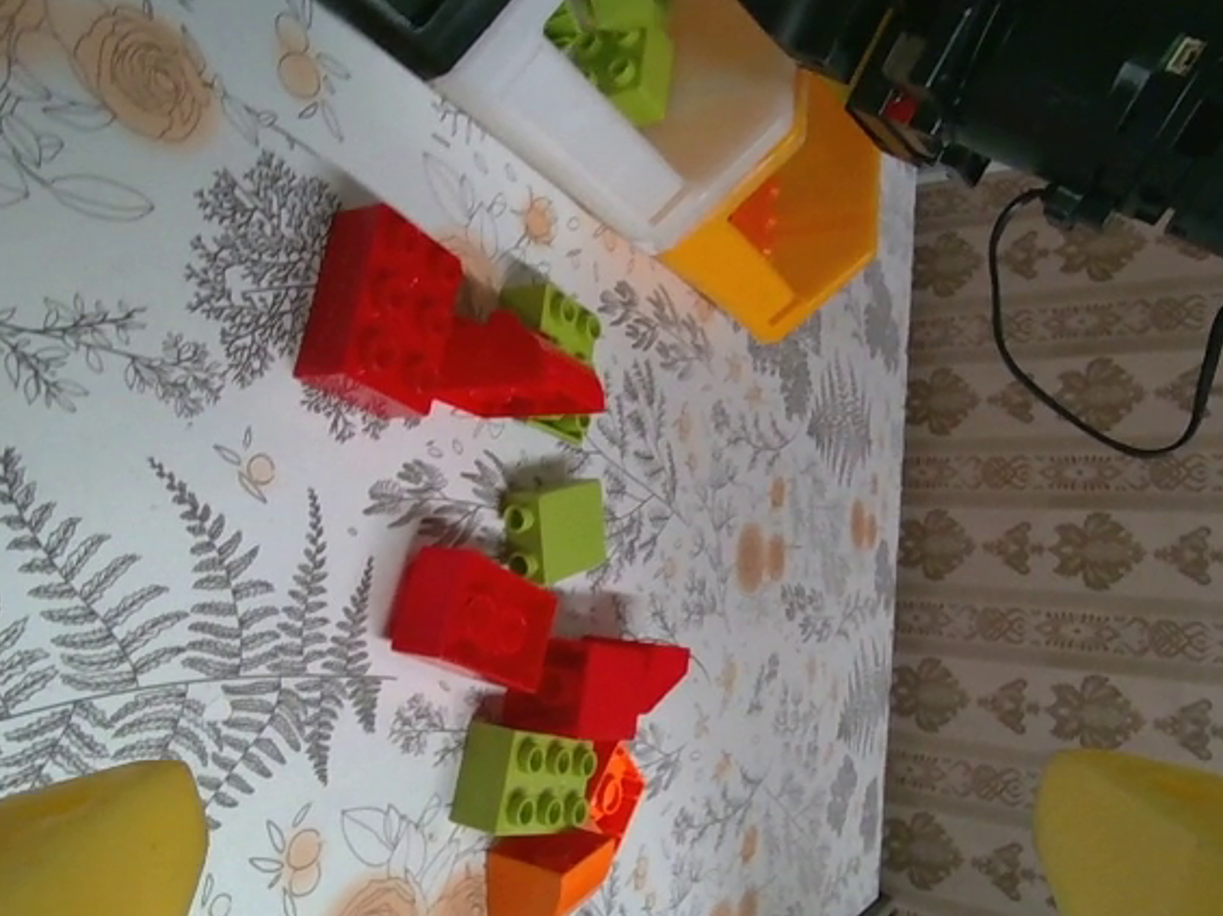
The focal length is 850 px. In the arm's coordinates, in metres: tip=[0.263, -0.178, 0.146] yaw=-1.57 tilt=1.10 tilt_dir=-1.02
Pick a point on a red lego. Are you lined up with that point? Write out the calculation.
Red lego: pixel (382, 319)
Where the gripper would land if lowered straight down: (29, 678)
Gap right in the picture ≈ 0.072 m
Gap up in the picture ≈ 0.081 m
Picture right, in the arm's axes = (cos(yaw), sin(yaw)) = (cos(-1.57), sin(-1.57)) = (0.001, -1.000)
Picture up, in the arm's axes = (-sin(yaw), cos(yaw)) = (1.000, 0.001)
Move = gap right * picture right + gap up * picture up = 0.072 * (0.001, -1.000) + 0.081 * (1.000, 0.001) = (0.081, -0.072) m
Goal = tip + move = (0.263, -0.178) + (0.081, -0.072) = (0.344, -0.250) m
Distance to move = sqrt(0.081^2 + (-0.072)^2) = 0.108 m
Lined up (within 0.02 m)? 0.108 >= 0.02, so no
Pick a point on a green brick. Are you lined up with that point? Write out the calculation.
Green brick: pixel (520, 787)
Where the gripper would land if lowered straight down: (29, 678)
Gap right in the picture ≈ 0.133 m
Gap up in the picture ≈ -0.056 m
Picture right, in the arm's axes = (cos(yaw), sin(yaw)) = (cos(-1.57), sin(-1.57)) = (0.001, -1.000)
Picture up, in the arm's axes = (-sin(yaw), cos(yaw)) = (1.000, 0.001)
Move = gap right * picture right + gap up * picture up = 0.133 * (0.001, -1.000) + (-0.056) * (1.000, 0.001) = (-0.056, -0.133) m
Goal = tip + move = (0.263, -0.178) + (-0.056, -0.133) = (0.207, -0.311) m
Distance to move = sqrt((-0.056)^2 + (-0.133)^2) = 0.144 m
Lined up (within 0.02 m)? 0.144 >= 0.02, so no
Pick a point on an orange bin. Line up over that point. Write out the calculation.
Orange bin: pixel (784, 243)
Where the gripper would land if lowered straight down: (29, 678)
Gap right in the picture ≈ 0.313 m
Gap up in the picture ≈ 0.160 m
Picture right, in the arm's axes = (cos(yaw), sin(yaw)) = (cos(-1.57), sin(-1.57)) = (0.001, -1.000)
Picture up, in the arm's axes = (-sin(yaw), cos(yaw)) = (1.000, 0.001)
Move = gap right * picture right + gap up * picture up = 0.313 * (0.001, -1.000) + 0.160 * (1.000, 0.001) = (0.160, -0.313) m
Goal = tip + move = (0.263, -0.178) + (0.160, -0.313) = (0.423, -0.491) m
Distance to move = sqrt(0.160^2 + (-0.313)^2) = 0.352 m
Lined up already (within 0.02 m)? 0.352 >= 0.02, so no
